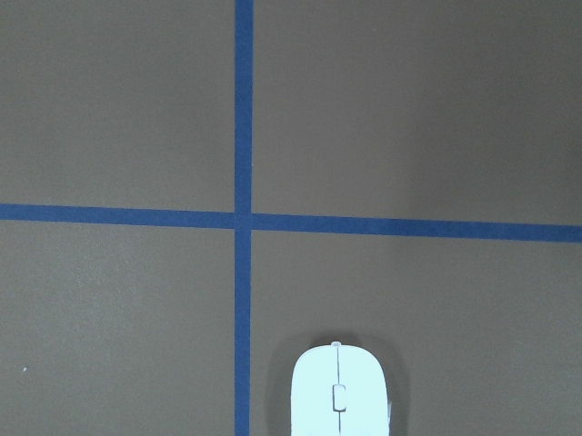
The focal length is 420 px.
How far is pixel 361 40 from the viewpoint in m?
0.228

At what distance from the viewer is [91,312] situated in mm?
271

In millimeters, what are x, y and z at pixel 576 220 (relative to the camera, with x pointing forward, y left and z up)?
(244, -166, 0)

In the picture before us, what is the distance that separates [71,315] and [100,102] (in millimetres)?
137

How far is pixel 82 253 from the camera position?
0.264 metres

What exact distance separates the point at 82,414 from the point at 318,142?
242 mm

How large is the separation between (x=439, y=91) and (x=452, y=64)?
0.049ft

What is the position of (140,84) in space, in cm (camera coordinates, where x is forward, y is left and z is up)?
(24.0, 8.5, 7.7)

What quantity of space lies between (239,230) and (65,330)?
0.135 meters

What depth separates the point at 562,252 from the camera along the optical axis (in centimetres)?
24.9

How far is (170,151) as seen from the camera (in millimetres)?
247

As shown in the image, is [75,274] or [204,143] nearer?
[204,143]

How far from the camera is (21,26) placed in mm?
235

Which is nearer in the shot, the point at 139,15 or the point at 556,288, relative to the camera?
the point at 139,15

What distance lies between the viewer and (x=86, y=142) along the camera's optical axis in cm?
24.9

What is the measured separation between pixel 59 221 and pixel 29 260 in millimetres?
34

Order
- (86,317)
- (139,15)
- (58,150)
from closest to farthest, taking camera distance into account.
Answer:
1. (139,15)
2. (58,150)
3. (86,317)

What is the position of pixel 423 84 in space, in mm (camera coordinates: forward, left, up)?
(232, -73, 74)

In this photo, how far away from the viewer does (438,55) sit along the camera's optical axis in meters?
0.228

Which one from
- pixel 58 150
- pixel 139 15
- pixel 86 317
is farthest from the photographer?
pixel 86 317

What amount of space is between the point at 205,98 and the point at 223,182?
1.91 inches

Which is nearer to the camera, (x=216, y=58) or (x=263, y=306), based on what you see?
(x=216, y=58)

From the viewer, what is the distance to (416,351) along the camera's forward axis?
267mm
